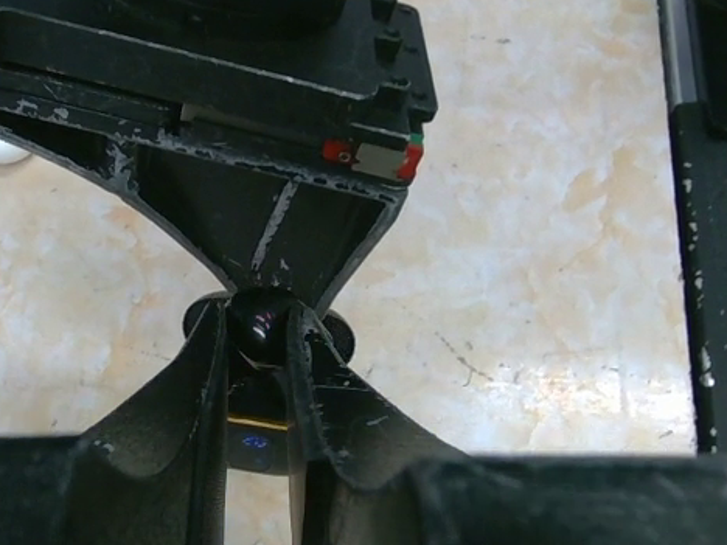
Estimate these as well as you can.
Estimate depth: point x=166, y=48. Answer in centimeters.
11

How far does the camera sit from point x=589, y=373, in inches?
12

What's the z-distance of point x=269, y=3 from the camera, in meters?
0.12

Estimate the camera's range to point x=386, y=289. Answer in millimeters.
331

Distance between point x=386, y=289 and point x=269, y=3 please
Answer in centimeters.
22

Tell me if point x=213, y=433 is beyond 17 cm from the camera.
no

